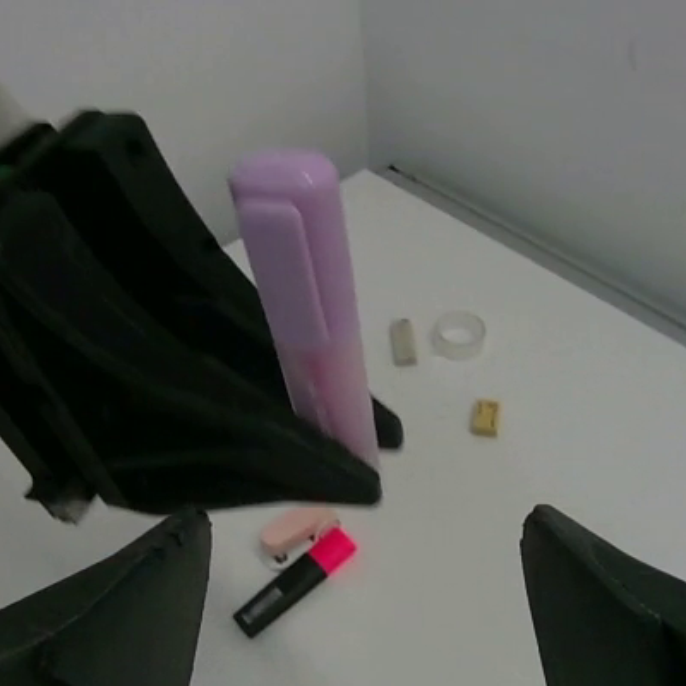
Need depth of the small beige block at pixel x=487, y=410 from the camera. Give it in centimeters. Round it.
Its depth is about 60 cm.

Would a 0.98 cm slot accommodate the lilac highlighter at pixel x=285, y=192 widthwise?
nope

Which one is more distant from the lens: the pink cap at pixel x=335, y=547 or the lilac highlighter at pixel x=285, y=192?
Probably the pink cap.

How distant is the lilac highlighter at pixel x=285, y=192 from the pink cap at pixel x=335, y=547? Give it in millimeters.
Straight line: 408 mm.

